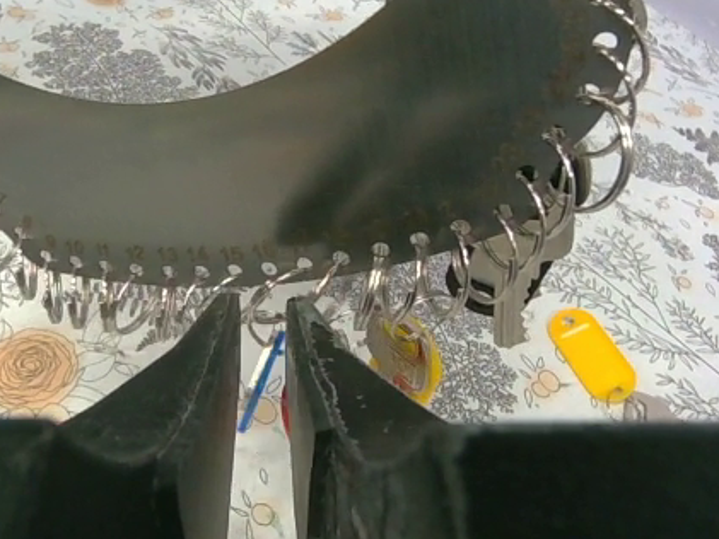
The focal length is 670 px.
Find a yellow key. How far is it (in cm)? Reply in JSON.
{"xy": [596, 362], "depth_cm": 30.1}
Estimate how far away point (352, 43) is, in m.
0.136
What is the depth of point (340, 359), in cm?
10.6
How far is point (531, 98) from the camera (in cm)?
13.2
